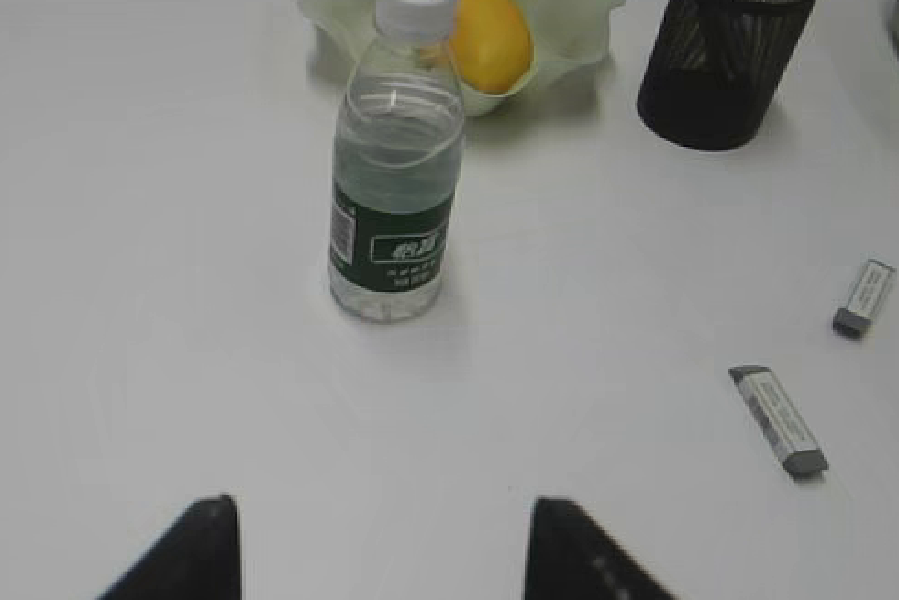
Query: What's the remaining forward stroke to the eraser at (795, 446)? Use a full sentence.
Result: The along-axis distance from the fingertips to the eraser at (795, 446) works out to 0.266 meters.
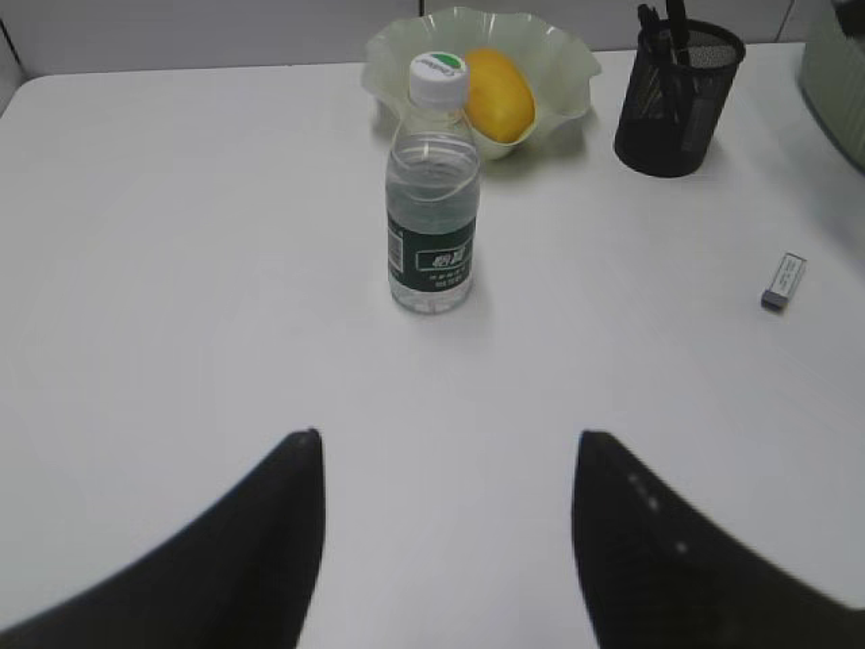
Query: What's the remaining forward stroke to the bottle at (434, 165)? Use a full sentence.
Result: The along-axis distance from the fingertips to the bottle at (434, 165) works out to 0.282 meters.
